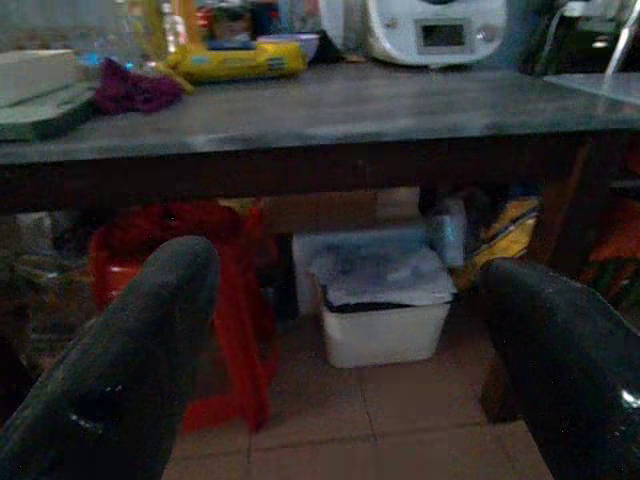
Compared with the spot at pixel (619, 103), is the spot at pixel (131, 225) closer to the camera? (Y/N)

N

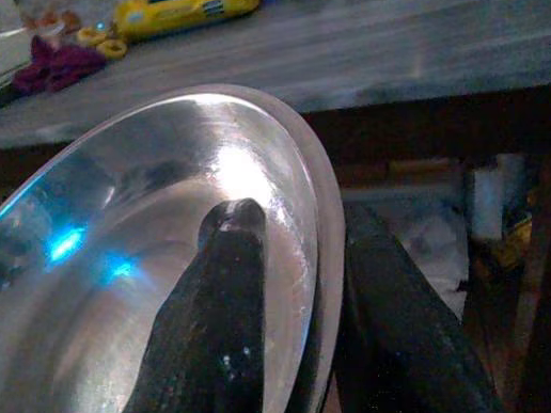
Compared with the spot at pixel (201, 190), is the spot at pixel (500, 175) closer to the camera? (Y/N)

N

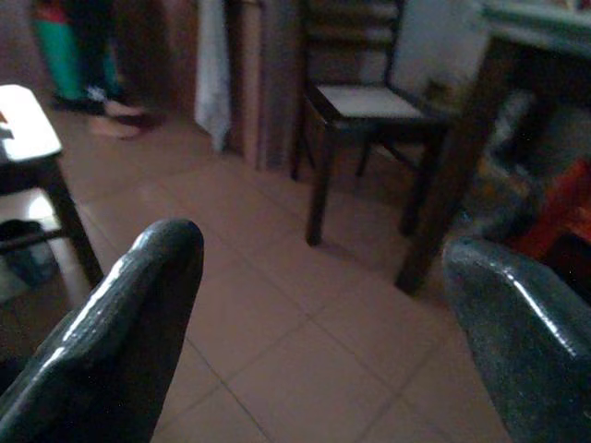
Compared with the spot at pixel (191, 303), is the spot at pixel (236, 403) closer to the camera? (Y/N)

N

